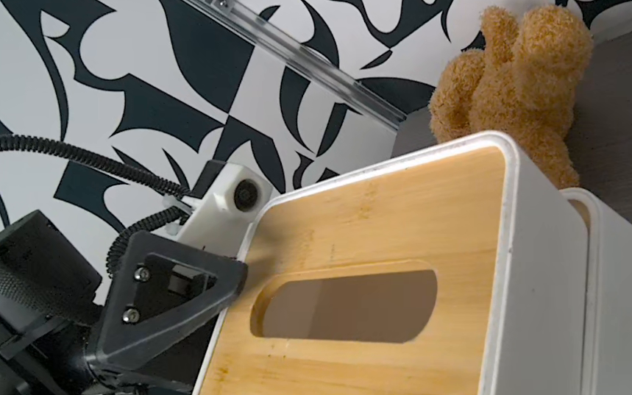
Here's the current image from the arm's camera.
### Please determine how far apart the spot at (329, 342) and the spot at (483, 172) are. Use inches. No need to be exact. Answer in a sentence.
The segment joining the spot at (329, 342) and the spot at (483, 172) has a length of 4 inches.

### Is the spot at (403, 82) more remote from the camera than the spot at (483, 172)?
yes

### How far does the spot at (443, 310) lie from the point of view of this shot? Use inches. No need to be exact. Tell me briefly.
The camera depth at the spot at (443, 310) is 7 inches.

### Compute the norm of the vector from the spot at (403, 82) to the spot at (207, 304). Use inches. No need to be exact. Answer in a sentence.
A string stretched from the spot at (403, 82) to the spot at (207, 304) would measure 28 inches.

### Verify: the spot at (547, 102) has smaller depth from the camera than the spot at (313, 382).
no

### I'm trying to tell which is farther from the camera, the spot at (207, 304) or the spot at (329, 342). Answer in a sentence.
In terms of distance to the camera, between the spot at (207, 304) and the spot at (329, 342) the larger belongs to the spot at (207, 304).

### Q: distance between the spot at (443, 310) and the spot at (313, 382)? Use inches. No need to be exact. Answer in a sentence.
The vector from the spot at (443, 310) to the spot at (313, 382) has a length of 3 inches.

